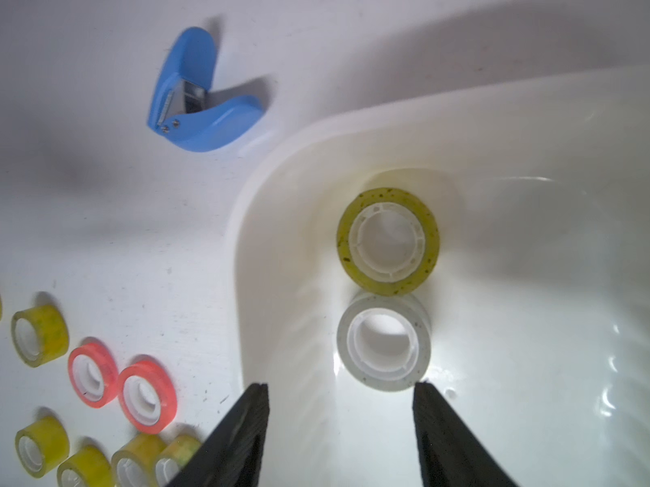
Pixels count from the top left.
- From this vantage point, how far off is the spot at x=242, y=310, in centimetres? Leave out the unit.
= 10.5
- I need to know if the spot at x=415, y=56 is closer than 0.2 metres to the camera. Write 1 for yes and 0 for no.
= 1
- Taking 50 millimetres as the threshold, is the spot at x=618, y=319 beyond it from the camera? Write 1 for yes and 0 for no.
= 1
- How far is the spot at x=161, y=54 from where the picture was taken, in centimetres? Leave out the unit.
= 17.9
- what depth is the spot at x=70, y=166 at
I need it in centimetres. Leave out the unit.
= 22.3
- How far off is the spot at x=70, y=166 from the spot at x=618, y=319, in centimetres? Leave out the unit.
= 35.6
